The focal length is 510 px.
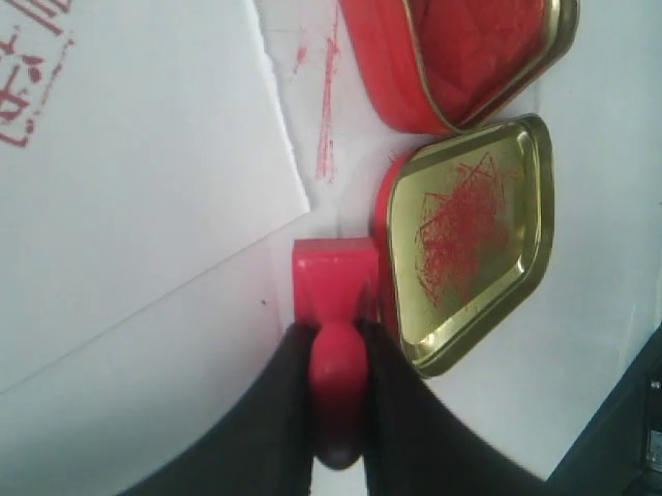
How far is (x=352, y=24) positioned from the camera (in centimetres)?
14.7

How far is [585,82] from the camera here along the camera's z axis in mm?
305

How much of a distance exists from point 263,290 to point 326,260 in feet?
0.094

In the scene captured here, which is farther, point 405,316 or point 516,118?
point 516,118

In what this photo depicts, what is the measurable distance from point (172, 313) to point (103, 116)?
0.147ft

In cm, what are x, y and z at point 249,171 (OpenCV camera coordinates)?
(-2.0, -1.4, 12.8)

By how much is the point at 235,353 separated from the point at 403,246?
7.5 centimetres

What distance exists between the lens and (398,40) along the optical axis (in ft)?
0.455

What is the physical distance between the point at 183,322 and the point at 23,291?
0.034 metres

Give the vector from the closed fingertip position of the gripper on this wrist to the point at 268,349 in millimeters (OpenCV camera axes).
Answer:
(-18, 2, 17)

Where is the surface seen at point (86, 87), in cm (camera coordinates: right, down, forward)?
(-4.7, -2.7, 9.9)

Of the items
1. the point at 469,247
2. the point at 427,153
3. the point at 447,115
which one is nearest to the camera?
the point at 447,115

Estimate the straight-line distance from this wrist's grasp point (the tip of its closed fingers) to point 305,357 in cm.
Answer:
2.3

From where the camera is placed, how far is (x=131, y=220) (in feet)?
0.352

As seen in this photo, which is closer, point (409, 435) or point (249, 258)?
point (409, 435)

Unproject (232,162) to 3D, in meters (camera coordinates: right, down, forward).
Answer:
(-0.024, -0.015, 0.124)

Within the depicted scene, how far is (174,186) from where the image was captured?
11.4 cm

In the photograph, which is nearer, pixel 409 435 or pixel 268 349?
pixel 409 435

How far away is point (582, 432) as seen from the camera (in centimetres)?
34.9

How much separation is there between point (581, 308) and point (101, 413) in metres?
0.305

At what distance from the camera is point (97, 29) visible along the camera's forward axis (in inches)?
3.95

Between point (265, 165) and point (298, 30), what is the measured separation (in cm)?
3.8

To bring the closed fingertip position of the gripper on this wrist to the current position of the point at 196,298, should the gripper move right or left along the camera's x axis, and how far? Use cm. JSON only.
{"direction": "left", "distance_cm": 3.3}

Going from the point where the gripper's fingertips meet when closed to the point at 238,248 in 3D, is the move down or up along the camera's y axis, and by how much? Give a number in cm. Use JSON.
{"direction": "up", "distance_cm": 2.6}

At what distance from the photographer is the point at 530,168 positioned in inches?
9.75

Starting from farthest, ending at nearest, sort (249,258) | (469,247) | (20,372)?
1. (469,247)
2. (249,258)
3. (20,372)

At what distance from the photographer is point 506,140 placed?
0.757ft
